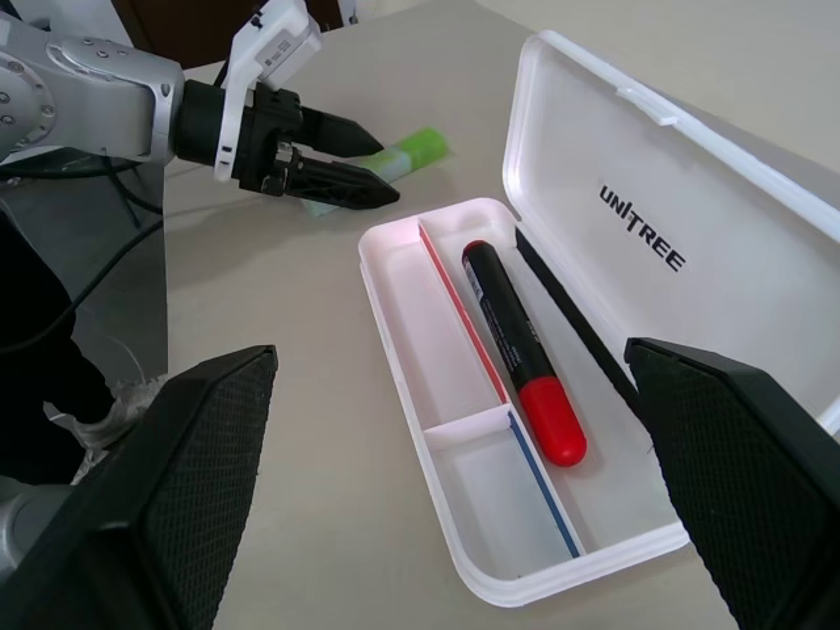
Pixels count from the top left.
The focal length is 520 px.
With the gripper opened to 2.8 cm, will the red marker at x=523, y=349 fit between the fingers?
Yes.

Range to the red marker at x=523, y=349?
Close to 0.221 m.

